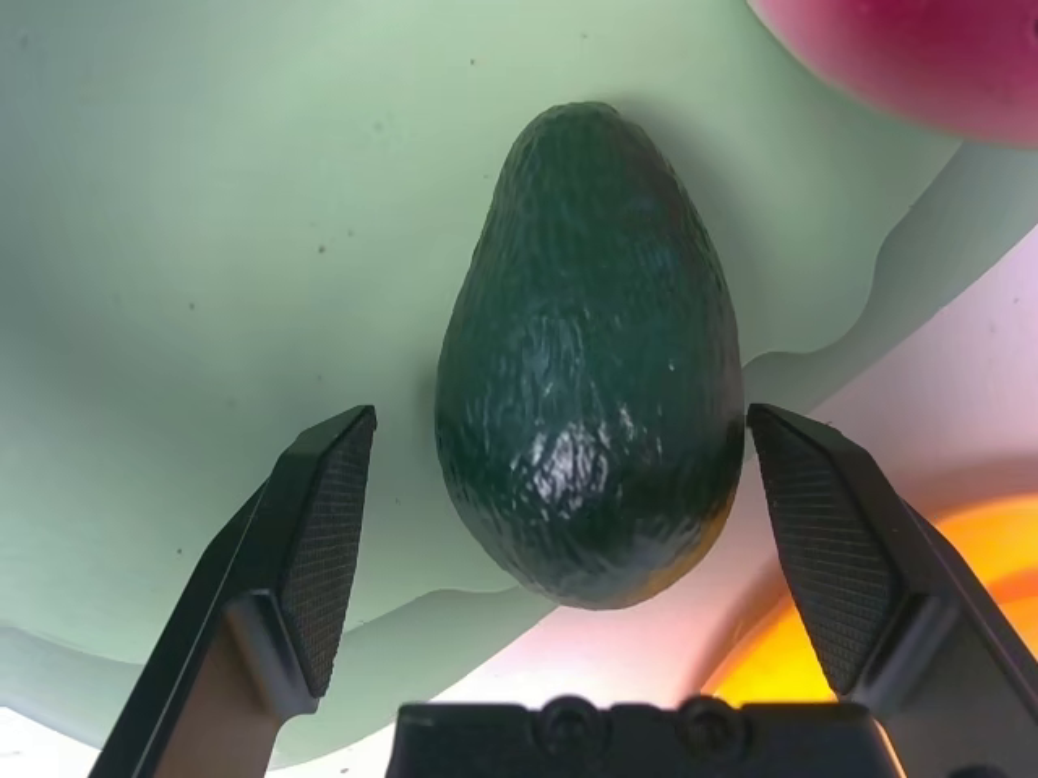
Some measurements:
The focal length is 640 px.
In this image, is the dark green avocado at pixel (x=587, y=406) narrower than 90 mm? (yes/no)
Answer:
Yes.
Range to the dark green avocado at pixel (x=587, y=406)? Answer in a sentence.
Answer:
The distance from the camera to the dark green avocado at pixel (x=587, y=406) is 100 mm.
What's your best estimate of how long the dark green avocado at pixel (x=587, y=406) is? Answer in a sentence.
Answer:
Lengthwise, the dark green avocado at pixel (x=587, y=406) comes in at around 92 mm.
